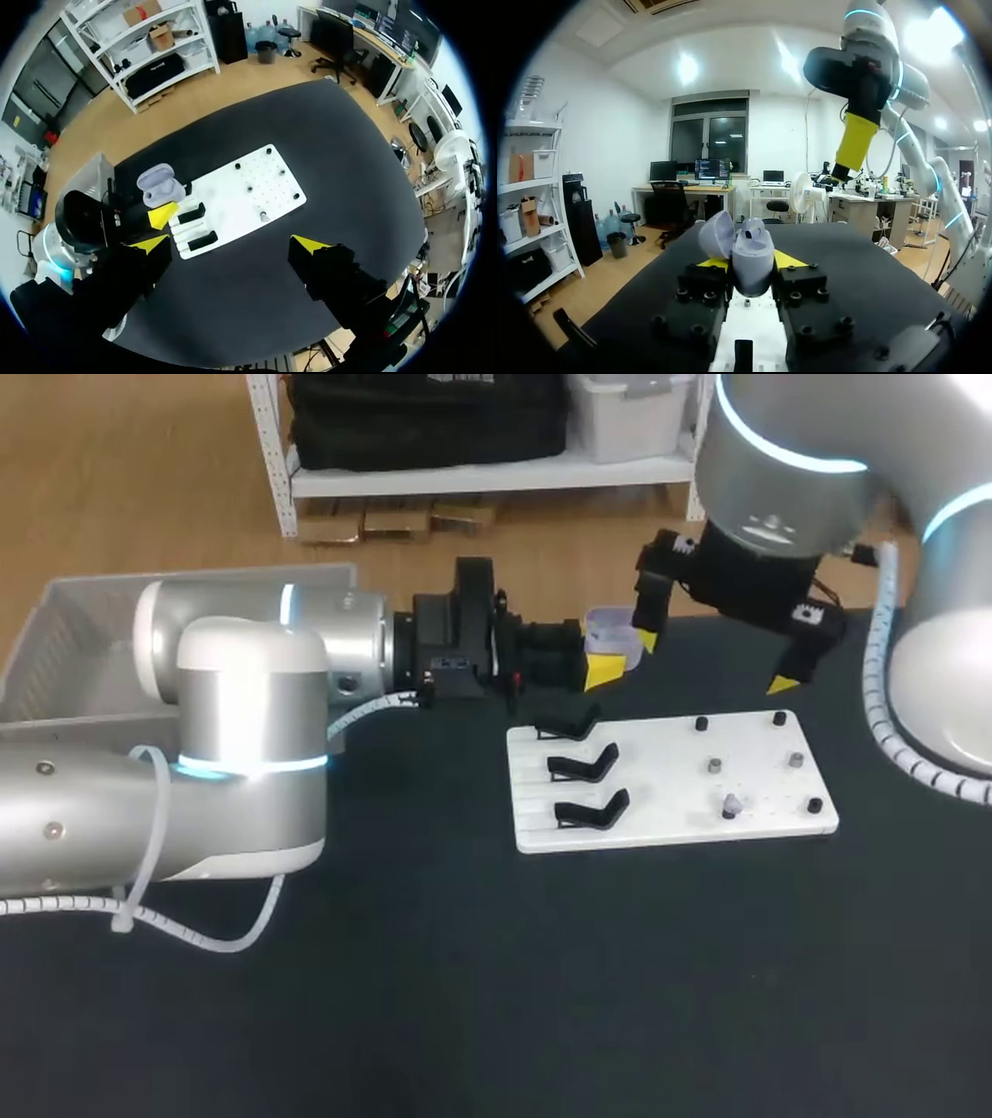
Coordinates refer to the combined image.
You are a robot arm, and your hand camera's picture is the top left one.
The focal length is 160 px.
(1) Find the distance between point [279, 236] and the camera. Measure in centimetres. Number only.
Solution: 31.5
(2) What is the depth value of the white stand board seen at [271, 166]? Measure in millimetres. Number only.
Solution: 362
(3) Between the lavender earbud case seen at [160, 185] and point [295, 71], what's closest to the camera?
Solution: lavender earbud case seen at [160, 185]
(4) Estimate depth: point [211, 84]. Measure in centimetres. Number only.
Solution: 158.8
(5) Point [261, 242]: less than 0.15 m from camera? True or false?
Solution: False.
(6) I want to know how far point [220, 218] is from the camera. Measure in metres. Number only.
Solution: 0.337
